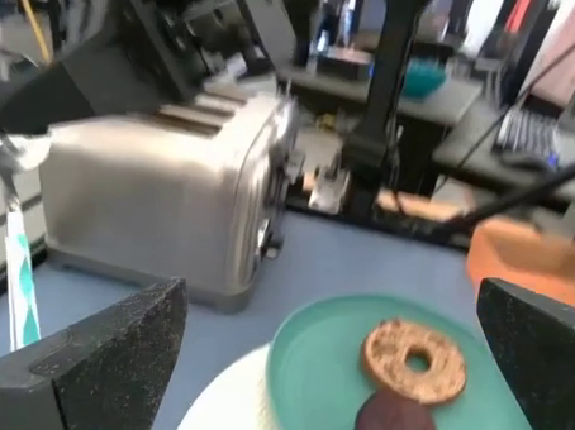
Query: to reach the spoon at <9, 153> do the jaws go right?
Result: No.
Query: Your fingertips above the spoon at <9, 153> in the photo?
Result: No.
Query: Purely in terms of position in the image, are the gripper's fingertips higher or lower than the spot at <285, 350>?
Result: Higher.
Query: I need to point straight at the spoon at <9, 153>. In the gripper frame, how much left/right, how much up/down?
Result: Left by 0.139 m, up by 0.026 m.
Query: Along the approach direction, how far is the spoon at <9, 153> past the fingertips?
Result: 0.086 m.
